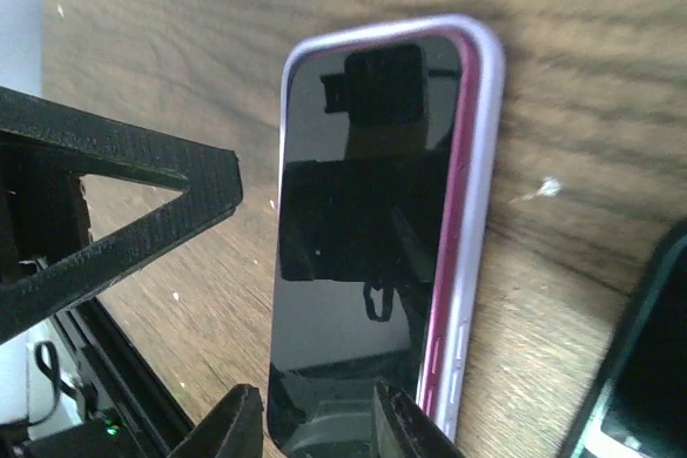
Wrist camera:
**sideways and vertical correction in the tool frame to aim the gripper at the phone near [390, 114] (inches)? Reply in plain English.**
The alignment correction needed for the phone near [390, 114] in the gripper frame is 0.8 in right and 2.0 in up.

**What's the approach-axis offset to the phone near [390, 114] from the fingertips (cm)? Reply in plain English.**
The along-axis distance from the fingertips to the phone near [390, 114] works out to 6.1 cm.

